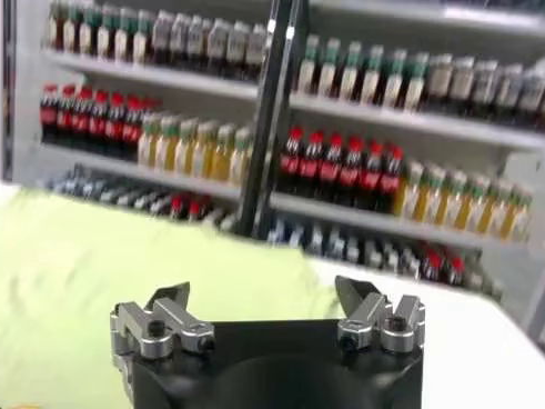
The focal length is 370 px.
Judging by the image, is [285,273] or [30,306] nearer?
[30,306]

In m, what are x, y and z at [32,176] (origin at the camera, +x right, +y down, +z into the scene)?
(-1.030, -0.121, 1.527)

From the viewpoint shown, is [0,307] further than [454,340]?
No

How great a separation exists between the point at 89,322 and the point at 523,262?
145.8cm

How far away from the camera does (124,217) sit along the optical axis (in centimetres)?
45.7

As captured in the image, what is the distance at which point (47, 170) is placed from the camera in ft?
4.996

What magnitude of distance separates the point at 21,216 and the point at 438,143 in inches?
47.19

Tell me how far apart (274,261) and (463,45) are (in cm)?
111.6

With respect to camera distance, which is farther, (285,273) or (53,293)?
(285,273)

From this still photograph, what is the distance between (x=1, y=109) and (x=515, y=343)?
2.676 meters

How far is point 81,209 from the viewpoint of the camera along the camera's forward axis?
456 millimetres

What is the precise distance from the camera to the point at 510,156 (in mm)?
1241

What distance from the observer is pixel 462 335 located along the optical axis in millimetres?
358

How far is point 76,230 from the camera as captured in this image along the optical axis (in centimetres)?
41.2

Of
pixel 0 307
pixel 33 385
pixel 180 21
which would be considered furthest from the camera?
pixel 180 21

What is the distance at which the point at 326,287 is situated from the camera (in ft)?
1.295

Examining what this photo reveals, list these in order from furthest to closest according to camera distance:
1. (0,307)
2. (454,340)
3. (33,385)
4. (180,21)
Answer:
1. (180,21)
2. (454,340)
3. (0,307)
4. (33,385)

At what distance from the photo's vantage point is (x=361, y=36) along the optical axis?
1.217 meters

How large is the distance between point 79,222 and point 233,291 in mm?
215

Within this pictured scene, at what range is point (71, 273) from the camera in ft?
1.115

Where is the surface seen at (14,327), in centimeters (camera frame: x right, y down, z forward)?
(-19.6, 9.3, 26.8)

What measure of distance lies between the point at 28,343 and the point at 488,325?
417 mm

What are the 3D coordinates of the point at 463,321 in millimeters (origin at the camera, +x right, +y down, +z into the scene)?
(193, 119, 378)
